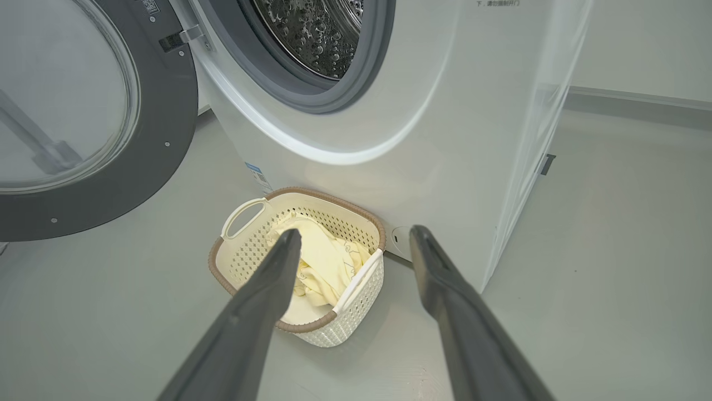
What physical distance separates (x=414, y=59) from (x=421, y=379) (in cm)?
42.2

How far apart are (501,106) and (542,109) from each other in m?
0.07

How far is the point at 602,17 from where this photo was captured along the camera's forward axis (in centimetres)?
59.4

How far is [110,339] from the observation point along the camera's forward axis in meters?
0.56

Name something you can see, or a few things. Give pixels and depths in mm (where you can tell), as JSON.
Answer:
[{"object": "basket", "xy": [245, 250], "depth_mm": 527}, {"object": "clothes", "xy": [322, 261], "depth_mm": 453}, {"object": "open drum", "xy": [311, 27]}]

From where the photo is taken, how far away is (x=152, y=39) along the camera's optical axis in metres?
0.39

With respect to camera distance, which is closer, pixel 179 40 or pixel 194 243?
pixel 179 40

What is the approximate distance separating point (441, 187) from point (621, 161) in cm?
59.6

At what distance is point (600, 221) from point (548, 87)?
0.44 meters

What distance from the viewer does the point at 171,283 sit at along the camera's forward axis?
0.63m

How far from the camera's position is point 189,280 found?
626 millimetres

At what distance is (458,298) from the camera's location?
77mm

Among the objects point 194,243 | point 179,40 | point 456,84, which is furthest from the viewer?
point 194,243

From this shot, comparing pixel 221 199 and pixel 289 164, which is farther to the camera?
pixel 221 199

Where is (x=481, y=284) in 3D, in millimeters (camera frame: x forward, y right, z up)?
(420, 196, -132)

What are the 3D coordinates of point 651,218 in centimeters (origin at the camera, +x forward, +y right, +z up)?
(50.3, 57.1, -3.8)

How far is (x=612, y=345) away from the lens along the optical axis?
37.8 centimetres

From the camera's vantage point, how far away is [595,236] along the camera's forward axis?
0.50 m
